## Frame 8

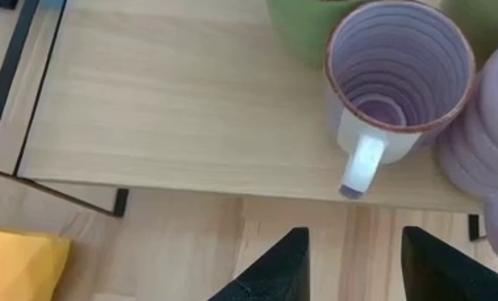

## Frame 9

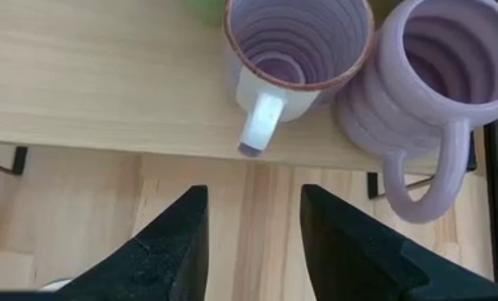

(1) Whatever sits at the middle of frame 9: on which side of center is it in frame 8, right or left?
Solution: right
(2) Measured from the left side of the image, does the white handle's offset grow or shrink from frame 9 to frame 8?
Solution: grow
